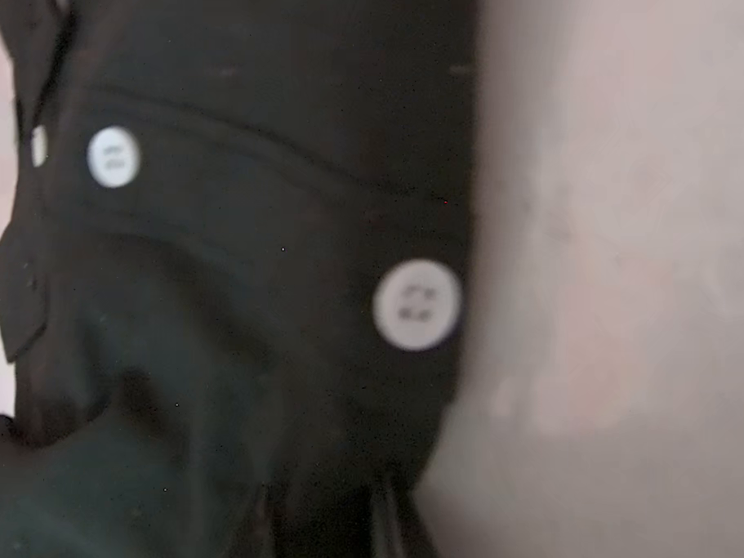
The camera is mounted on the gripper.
estimated width of the white button near (416, 307): 0.5 in
